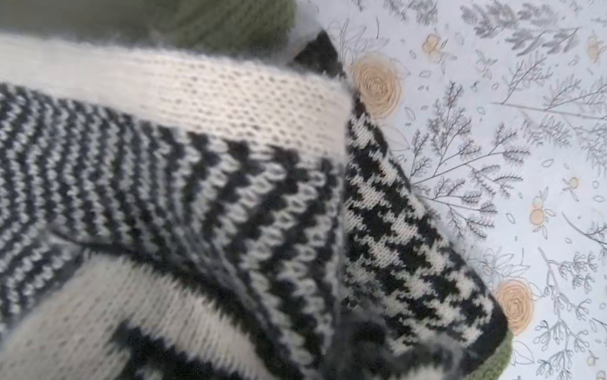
- Given 50 cm, is the point at (603, 342) nearer the camera than that?
A: No
B: Yes
- B
- how far away is the point at (521, 188) from the camera in this shot
A: 128.4 cm
B: 29.0 cm
C: 61.1 cm
- B
- How much distance lies between the point at (570, 147) and the point at (500, 88), point to point?
A: 74.0 cm
B: 34.8 cm
C: 7.7 cm
D: 16.4 cm
- C
- How far from the camera would you say the point at (500, 88) is?
A: 28.2 cm
B: 48.8 cm
- A
- Report the depth value at the point at (570, 147).
A: 13.8 cm
B: 2.9 cm
C: 30.1 cm
D: 6.4 cm
- C
- Roughly how far is the point at (550, 379) from the point at (578, 61) in the actual scene?
A: 11.8 cm
B: 23.0 cm
- B
- please estimate depth for the point at (588, 118)
A: 14.6 cm
B: 30.4 cm
C: 63.1 cm
- B
